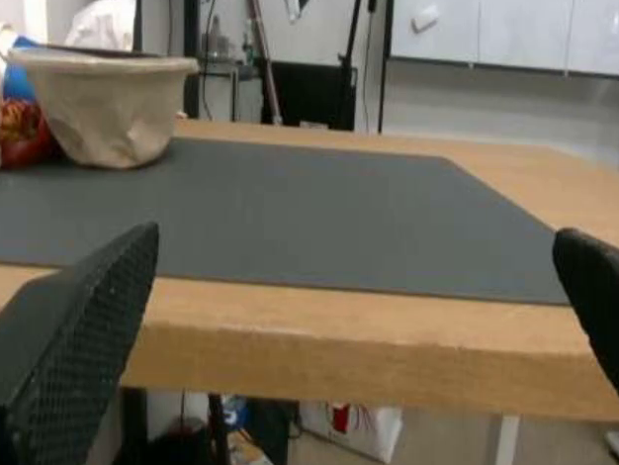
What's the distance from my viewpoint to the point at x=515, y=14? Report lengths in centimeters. 244.8 centimeters
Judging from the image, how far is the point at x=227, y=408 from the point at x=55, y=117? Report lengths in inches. 42.3 inches
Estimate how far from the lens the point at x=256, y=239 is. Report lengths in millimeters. 267 millimeters
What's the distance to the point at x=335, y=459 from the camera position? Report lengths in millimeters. 1371 millimeters
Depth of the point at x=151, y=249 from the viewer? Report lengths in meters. 0.115 meters
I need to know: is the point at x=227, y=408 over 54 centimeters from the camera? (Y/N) Y
